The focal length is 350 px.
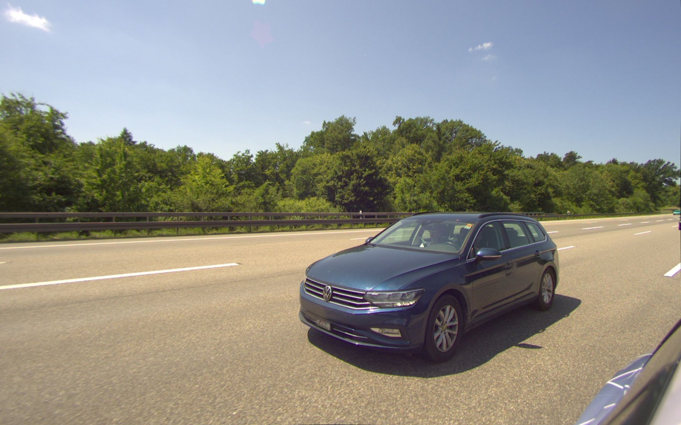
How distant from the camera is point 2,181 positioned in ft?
54.7

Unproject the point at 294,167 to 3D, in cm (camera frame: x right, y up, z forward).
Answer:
(-905, 869, 7753)

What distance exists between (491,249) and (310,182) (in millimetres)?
65901

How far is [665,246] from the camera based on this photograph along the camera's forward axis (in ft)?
47.9

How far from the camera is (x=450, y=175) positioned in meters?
43.6

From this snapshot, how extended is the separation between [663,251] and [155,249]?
1801 centimetres

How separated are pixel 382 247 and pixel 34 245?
14.0 m

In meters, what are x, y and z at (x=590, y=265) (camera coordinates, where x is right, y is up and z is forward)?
(6.89, -1.48, 9.53)

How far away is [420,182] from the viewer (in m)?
43.8

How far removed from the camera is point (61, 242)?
13.5 meters

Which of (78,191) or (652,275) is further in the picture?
(78,191)

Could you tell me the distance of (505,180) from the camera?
56.3 metres

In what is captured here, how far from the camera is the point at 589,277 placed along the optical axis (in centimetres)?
780

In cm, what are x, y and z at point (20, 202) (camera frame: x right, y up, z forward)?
(-1594, 28, 1781)

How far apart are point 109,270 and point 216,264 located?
7.67 feet

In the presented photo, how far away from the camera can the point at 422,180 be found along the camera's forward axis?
144 feet

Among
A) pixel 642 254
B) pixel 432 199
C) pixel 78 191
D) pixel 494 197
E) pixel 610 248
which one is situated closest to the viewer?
pixel 642 254

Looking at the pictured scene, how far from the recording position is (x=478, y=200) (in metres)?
48.4

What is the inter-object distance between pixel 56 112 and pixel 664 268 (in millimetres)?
29413

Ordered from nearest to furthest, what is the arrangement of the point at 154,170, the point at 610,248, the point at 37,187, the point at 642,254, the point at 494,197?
the point at 642,254
the point at 610,248
the point at 37,187
the point at 494,197
the point at 154,170

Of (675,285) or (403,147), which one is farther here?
(403,147)

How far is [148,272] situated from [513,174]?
5798 cm
